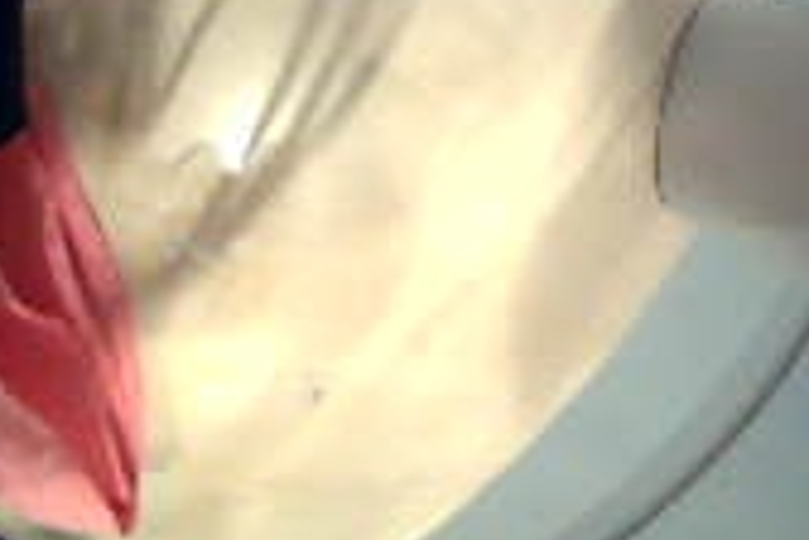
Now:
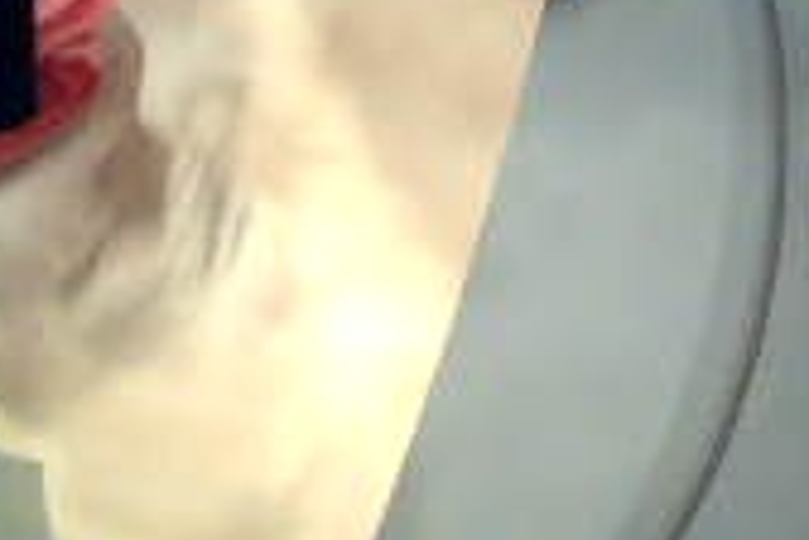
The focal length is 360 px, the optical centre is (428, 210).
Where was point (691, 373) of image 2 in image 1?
[663, 450]
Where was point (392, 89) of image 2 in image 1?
[556, 348]
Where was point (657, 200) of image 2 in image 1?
[702, 300]
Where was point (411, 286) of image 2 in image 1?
[506, 449]
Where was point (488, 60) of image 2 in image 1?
[639, 293]
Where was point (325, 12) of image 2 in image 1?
[531, 307]
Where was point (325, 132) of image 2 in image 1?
[492, 393]
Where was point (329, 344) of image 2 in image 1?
[442, 485]
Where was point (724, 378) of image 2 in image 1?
[685, 466]
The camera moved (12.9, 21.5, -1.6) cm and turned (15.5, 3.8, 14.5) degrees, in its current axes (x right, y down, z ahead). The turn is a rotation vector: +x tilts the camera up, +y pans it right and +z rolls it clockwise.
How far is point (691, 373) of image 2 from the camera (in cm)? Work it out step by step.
In image 1: (663, 450)
Lens distortion: too large to triangulate
Estimated depth ≈ 45.9 cm
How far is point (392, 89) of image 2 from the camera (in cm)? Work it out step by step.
In image 1: (556, 348)
Lens distortion: too large to triangulate
Estimated depth ≈ 23.0 cm
